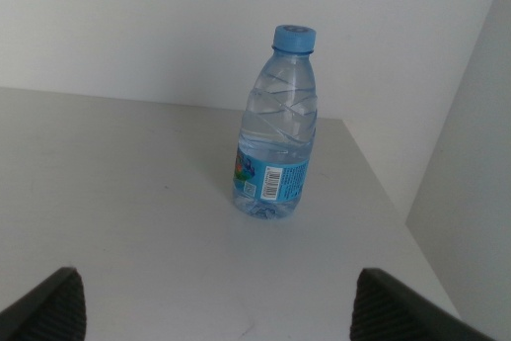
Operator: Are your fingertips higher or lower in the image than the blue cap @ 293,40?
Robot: Lower
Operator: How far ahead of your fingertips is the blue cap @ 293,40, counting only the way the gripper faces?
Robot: About 259 mm
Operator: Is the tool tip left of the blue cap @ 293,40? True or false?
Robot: True
